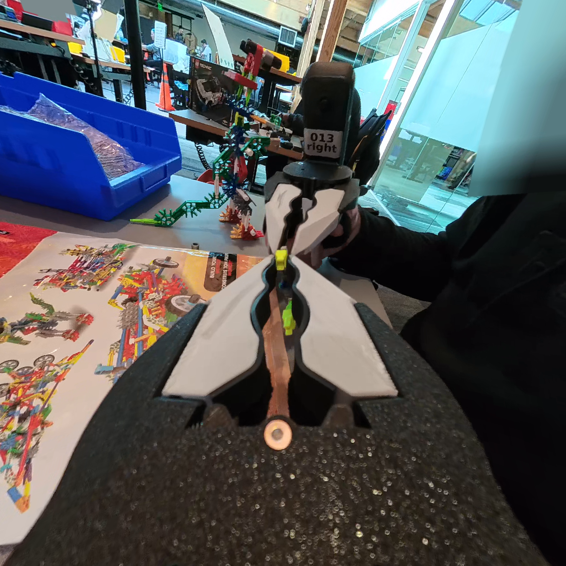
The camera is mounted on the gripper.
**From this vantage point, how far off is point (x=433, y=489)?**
43 millimetres

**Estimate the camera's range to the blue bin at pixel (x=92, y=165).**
255 millimetres

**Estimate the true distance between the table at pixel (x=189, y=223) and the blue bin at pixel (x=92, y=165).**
126 millimetres

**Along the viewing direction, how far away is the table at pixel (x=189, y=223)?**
355 millimetres

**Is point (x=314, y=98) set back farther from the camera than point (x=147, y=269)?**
nope

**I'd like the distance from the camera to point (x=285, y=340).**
232 millimetres

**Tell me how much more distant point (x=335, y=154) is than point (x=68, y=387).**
100 millimetres

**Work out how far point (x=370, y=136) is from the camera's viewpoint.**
1624 millimetres

